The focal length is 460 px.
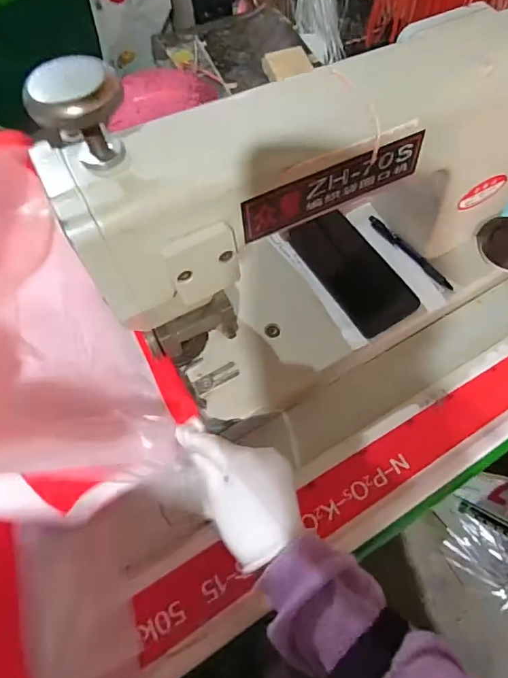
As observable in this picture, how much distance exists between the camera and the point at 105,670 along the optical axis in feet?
1.390

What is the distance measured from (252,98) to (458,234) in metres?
0.332

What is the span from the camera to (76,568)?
45.2 centimetres

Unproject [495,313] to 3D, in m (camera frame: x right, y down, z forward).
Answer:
(0.305, -0.034, 0.554)

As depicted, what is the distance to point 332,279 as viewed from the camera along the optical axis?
60.3cm

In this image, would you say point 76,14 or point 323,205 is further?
point 76,14

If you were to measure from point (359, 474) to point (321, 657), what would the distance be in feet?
0.568

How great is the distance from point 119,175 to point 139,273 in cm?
6.9

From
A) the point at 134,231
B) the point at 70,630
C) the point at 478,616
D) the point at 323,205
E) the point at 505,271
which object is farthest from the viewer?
the point at 478,616

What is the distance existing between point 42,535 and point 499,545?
0.985 metres

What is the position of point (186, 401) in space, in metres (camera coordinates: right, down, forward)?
(-0.065, 0.060, 0.473)

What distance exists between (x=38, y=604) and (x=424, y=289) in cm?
47.7

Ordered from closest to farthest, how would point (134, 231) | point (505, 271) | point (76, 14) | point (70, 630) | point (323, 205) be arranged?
point (134, 231), point (323, 205), point (70, 630), point (505, 271), point (76, 14)

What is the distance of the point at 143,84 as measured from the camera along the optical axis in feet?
3.584

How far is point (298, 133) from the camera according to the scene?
298 millimetres

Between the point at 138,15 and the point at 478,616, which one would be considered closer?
the point at 478,616

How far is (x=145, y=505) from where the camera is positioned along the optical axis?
480mm

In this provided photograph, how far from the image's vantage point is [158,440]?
0.423 m

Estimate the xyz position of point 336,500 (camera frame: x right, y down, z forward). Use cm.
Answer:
(8.5, 16.0, 47.1)

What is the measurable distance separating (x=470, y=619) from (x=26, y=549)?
36.45 inches

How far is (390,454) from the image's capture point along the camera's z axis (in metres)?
0.486

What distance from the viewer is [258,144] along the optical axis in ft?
0.970

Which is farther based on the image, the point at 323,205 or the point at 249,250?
the point at 249,250
